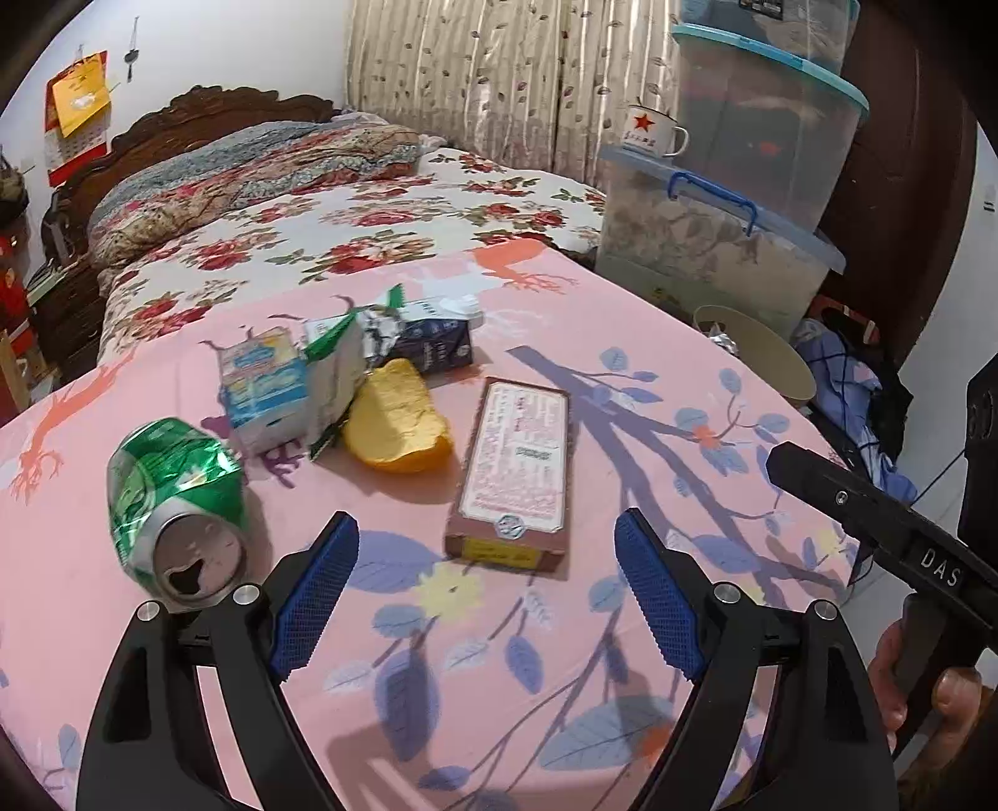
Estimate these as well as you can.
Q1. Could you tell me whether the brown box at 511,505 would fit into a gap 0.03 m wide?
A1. no

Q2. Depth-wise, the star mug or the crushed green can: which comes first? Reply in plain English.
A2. Of the star mug and the crushed green can, the lower depth value goes to the crushed green can.

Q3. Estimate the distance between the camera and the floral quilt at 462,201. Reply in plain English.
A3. The distance from the camera to the floral quilt at 462,201 is 0.972 m.

